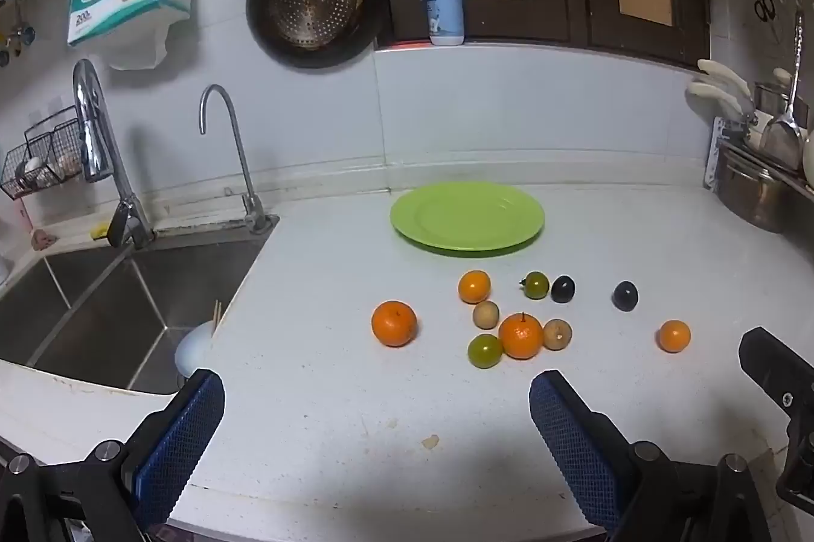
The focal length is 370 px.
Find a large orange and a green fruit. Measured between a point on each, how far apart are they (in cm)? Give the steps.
Large orange: pixel (395, 322), depth ≈ 31.8 cm
Green fruit: pixel (483, 352), depth ≈ 29.0 cm
Gap across the image ≈ 7.4 cm
Depth gap = 31.8 - 29.0 = 2.8 cm
Straight-line distance = √(gap across the image² + depth gap²) = √(7.4² + 2.8²) = 7.9 cm
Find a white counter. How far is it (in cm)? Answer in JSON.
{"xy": [320, 448], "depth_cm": 25.1}
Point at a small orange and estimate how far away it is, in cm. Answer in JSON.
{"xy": [672, 337], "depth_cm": 25.9}
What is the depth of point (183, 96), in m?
0.570
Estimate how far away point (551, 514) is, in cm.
18.1
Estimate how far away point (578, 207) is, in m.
0.528
